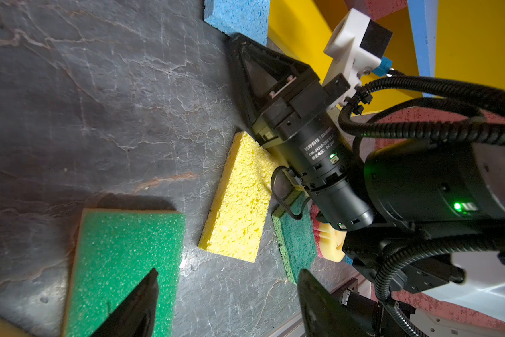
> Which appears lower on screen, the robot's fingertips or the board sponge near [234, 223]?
the robot's fingertips
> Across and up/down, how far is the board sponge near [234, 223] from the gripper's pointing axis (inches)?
0.4 right, then 1.9 down
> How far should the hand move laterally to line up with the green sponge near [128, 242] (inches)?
2.6 left
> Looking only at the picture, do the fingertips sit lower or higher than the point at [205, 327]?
higher
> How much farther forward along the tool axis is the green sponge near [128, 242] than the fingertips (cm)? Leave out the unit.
3.4
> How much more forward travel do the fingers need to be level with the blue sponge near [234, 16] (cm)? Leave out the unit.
17.1
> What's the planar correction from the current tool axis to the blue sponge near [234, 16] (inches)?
0.4 right, then 5.1 up
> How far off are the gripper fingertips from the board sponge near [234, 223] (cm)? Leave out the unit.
10.6
